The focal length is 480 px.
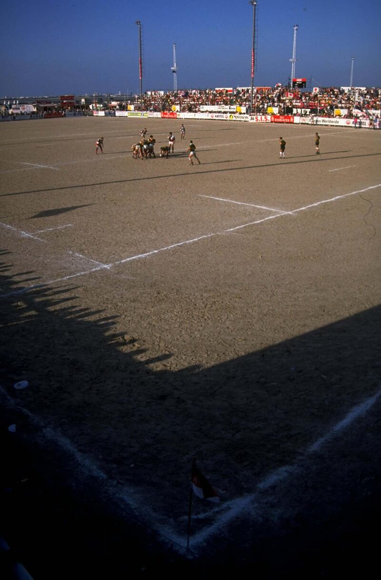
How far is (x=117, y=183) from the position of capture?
23078 mm

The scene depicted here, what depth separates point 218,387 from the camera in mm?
7289

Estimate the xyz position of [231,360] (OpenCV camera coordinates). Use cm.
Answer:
(69, 119, 801)

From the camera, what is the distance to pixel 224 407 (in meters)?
6.79

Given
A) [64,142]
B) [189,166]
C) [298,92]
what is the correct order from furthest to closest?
[298,92], [64,142], [189,166]

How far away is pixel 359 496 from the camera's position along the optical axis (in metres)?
5.12

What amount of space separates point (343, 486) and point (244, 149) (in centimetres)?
3222

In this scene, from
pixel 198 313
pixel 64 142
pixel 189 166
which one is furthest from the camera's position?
pixel 64 142

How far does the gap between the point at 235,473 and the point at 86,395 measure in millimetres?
2650

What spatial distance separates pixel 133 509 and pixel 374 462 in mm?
2864

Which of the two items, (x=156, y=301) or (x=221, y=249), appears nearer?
(x=156, y=301)

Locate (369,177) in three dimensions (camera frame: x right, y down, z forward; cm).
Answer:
(912, -574, 2427)

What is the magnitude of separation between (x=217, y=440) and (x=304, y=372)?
2170mm

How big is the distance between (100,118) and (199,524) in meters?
78.9

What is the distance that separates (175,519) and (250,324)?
4836 mm

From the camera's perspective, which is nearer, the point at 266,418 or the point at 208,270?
the point at 266,418

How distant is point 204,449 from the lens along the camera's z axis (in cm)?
598

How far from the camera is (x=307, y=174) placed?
25.1 meters

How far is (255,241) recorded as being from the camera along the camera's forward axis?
46.8 ft

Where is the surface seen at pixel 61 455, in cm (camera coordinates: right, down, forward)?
(-158, 204, 585)

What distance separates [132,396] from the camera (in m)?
7.08

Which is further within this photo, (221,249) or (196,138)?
(196,138)

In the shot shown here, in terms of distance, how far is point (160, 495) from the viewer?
17.2 feet
